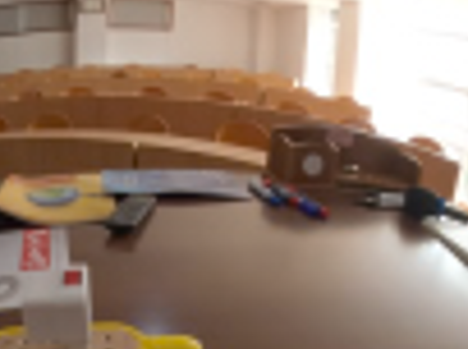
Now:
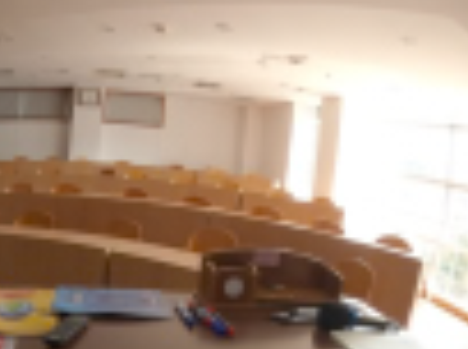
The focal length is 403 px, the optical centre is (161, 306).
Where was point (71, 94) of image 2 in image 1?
[72, 4]
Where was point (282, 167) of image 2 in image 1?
[299, 68]
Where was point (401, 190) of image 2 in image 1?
[425, 95]
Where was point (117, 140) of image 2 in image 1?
[124, 45]
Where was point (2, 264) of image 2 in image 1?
[18, 170]
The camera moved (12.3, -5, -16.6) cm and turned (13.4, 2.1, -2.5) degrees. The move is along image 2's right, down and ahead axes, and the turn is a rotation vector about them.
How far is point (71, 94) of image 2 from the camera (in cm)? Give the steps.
Same point in image 1: (72, 4)
Lens distortion: too large to triangulate
Depth ~ 668.6 cm
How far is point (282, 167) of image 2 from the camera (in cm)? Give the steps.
Same point in image 1: (299, 68)
Lens distortion: too large to triangulate
Depth ~ 690.2 cm
